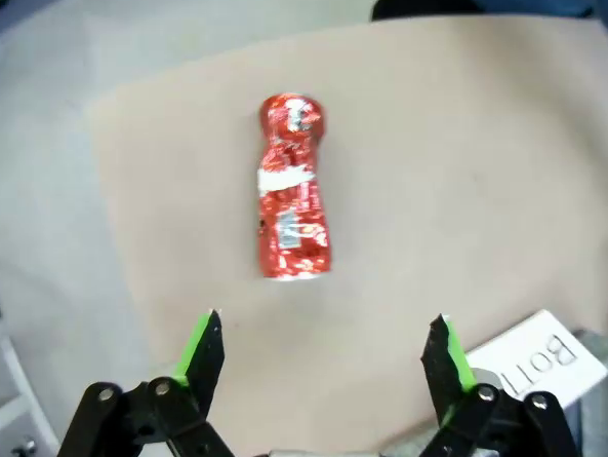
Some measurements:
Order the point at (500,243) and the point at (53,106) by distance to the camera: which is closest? The point at (500,243)
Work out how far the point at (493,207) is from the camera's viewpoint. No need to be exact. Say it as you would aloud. Twenty-eight centimetres
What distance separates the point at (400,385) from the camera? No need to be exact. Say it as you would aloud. Twenty-six centimetres
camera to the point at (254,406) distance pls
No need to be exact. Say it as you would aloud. Twenty-five centimetres
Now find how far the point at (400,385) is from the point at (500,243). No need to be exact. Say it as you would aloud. Fourteen centimetres
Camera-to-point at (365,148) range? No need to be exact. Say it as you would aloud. Twenty-eight centimetres
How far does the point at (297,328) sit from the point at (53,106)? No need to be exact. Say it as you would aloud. Eighty-seven centimetres
